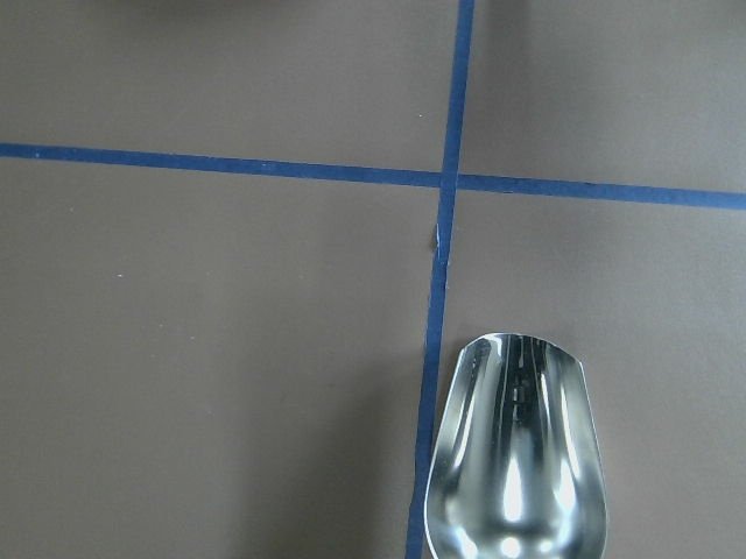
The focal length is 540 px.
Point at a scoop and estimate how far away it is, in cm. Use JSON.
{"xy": [516, 478], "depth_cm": 31.1}
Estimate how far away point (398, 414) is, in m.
0.342
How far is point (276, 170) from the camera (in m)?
0.362
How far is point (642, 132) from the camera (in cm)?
34.0
